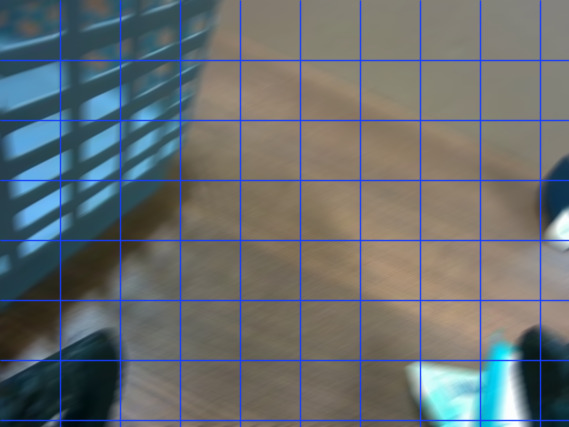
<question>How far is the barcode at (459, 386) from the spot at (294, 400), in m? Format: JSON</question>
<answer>{"estimate_m": 0.105}</answer>
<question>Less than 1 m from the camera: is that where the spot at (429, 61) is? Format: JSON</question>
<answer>{"estimate": true}</answer>
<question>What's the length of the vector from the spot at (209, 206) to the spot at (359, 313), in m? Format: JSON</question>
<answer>{"estimate_m": 0.152}</answer>
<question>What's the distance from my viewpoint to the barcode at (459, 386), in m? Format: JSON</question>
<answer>{"estimate_m": 0.234}</answer>
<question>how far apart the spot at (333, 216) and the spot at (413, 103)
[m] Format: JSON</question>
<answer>{"estimate_m": 0.311}</answer>
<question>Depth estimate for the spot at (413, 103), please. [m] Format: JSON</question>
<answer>{"estimate_m": 0.576}</answer>
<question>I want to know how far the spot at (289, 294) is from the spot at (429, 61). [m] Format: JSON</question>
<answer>{"estimate_m": 0.421}</answer>
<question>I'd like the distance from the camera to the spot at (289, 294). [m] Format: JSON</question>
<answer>{"estimate_m": 0.289}</answer>
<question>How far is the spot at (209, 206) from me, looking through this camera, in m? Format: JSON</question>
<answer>{"estimate_m": 0.334}</answer>
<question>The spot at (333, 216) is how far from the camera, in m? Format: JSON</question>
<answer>{"estimate_m": 0.366}</answer>
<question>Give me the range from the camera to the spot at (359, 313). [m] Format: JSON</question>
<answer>{"estimate_m": 0.292}</answer>
